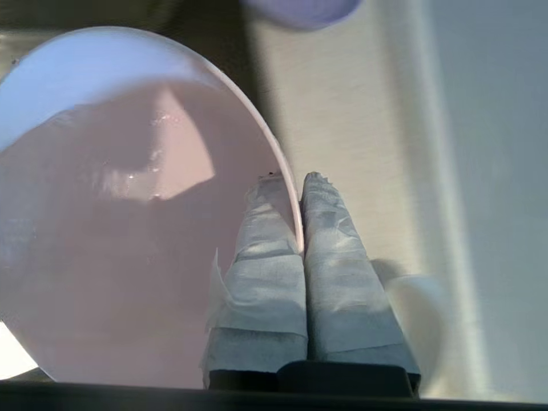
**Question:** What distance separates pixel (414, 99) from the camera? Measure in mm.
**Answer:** 420 mm

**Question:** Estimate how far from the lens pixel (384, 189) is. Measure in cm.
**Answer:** 40.5 cm

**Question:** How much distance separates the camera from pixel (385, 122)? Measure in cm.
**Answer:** 41.2 cm

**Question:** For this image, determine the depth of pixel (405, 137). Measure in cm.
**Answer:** 42.1 cm

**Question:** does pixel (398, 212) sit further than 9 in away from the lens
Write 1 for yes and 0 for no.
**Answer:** 1

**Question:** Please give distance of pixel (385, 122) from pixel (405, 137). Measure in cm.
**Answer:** 3.0 cm

